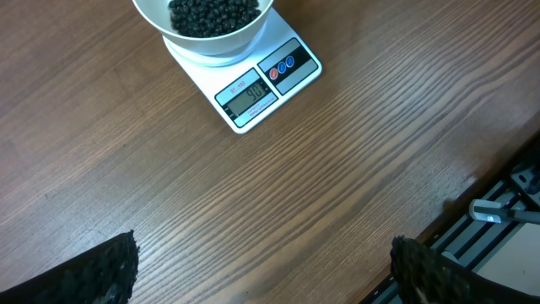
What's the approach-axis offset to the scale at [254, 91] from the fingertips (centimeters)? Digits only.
29.2
